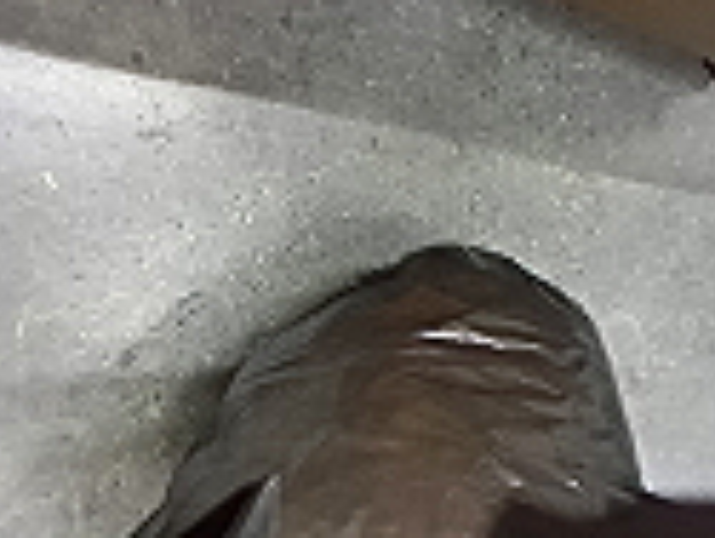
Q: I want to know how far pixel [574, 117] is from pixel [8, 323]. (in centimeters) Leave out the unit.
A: 57.4
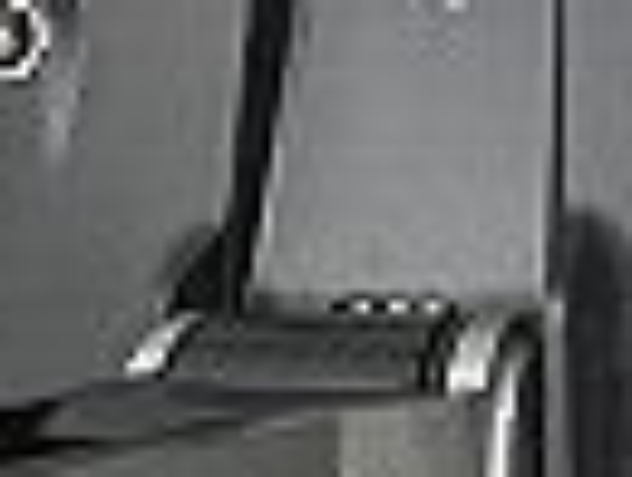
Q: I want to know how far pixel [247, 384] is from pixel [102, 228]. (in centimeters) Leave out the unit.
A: 21.4
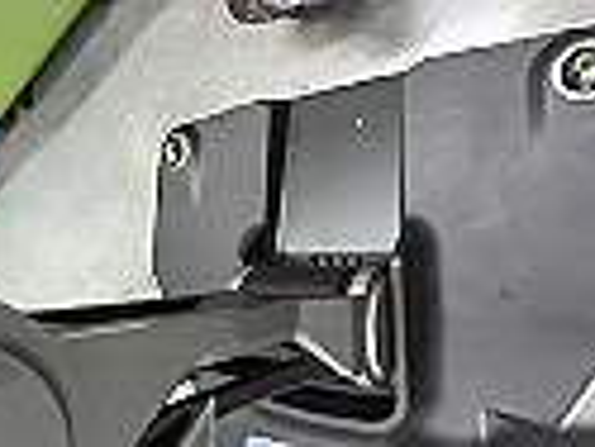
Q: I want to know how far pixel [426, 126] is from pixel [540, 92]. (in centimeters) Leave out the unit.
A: 11.2
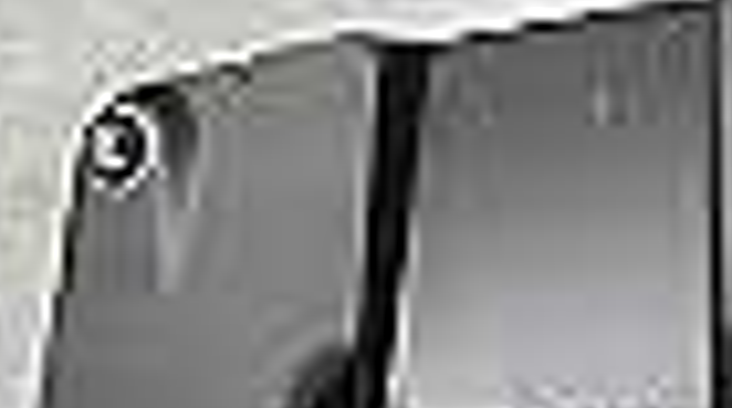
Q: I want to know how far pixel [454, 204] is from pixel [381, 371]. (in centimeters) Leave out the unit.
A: 10.4
